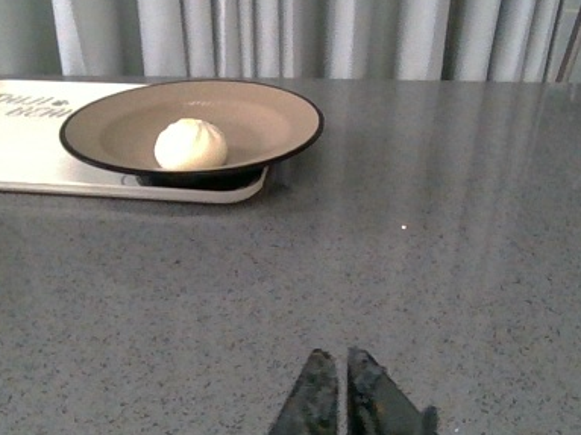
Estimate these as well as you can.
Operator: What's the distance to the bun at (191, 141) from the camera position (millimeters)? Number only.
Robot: 466
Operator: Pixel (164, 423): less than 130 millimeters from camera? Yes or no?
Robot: no
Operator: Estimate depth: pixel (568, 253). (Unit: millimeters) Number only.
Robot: 437
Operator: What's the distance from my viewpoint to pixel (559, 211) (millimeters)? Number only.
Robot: 493
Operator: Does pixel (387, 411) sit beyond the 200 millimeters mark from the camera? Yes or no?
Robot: no
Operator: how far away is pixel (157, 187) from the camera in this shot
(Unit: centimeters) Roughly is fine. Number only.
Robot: 50
